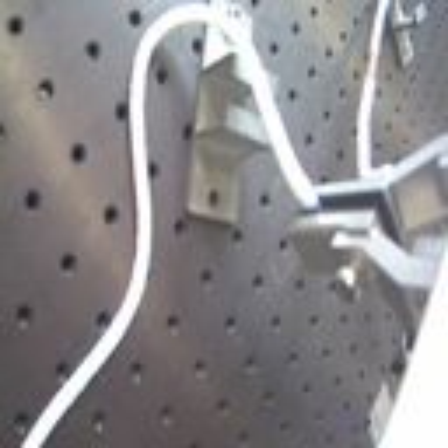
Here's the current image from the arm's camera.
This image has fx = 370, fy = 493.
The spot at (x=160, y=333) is 0 mm above the table.
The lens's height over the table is 149 mm.
